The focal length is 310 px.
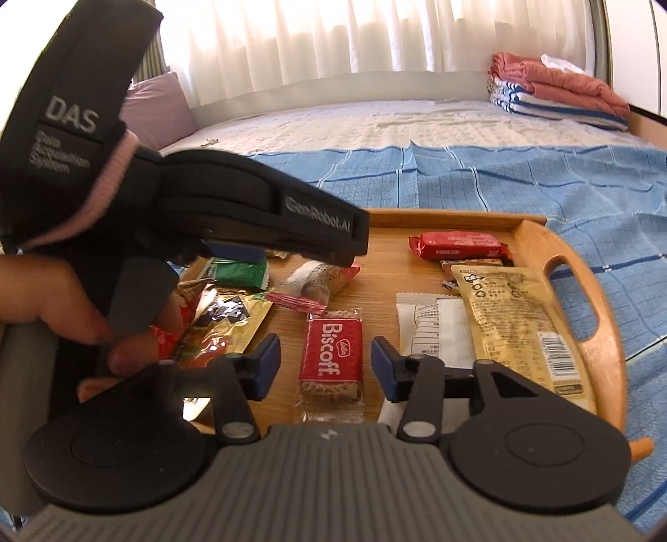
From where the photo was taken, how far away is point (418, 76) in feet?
3.87

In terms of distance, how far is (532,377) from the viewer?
115mm

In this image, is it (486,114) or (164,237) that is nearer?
(164,237)

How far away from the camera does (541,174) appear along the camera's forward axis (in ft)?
1.27

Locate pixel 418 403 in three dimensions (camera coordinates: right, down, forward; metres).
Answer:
(0.021, 0.033, 0.067)

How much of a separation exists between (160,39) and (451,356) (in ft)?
6.42

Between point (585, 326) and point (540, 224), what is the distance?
142 millimetres

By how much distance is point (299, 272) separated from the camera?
0.740 feet

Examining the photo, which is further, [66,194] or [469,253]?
[469,253]

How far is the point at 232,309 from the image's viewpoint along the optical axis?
22.1cm

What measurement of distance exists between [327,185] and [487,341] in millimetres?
321

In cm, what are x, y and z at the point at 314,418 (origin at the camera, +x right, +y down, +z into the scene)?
(-0.8, 8.0, 14.9)

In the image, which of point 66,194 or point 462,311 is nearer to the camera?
point 66,194

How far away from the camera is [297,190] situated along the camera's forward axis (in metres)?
0.10

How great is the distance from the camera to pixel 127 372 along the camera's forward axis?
0.10 meters

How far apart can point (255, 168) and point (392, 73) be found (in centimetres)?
142.1

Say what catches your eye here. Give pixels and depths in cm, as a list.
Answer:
- white packet (438, 329): 15.7 cm
- tray (538, 242): 22.8 cm
- beige pouch (513, 317): 14.8 cm
- red Biscoff biscuit (332, 359): 17.0 cm

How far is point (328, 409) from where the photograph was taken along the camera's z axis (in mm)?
150
